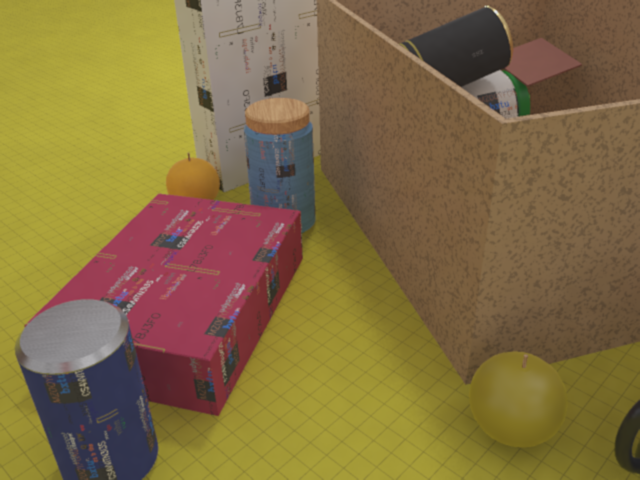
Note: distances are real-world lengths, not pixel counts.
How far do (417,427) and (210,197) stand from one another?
0.377 m

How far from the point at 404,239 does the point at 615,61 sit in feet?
1.091

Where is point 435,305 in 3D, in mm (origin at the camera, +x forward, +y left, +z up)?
(535, -97, -55)

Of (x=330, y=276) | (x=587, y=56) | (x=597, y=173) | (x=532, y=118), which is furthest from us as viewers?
(x=587, y=56)

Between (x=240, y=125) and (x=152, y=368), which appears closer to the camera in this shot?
(x=152, y=368)

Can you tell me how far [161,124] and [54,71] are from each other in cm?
37.2

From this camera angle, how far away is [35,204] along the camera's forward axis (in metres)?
0.767

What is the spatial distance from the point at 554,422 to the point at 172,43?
1.153 meters

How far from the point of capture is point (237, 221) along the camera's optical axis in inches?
24.00

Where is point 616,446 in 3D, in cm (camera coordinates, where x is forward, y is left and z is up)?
(38.8, -18.1, -12.6)

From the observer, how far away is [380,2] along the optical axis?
0.730 meters

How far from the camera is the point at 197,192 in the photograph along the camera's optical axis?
71.6cm

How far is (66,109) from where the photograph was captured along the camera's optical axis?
1029 millimetres

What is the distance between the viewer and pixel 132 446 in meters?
0.413

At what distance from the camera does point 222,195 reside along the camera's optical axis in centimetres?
77.5

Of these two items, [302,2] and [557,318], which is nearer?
[557,318]

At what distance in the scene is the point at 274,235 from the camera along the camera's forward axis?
1.926ft

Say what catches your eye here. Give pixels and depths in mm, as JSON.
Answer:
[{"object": "jar", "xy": [281, 156], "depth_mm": 632}, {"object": "tile", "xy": [539, 62], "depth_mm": 725}]
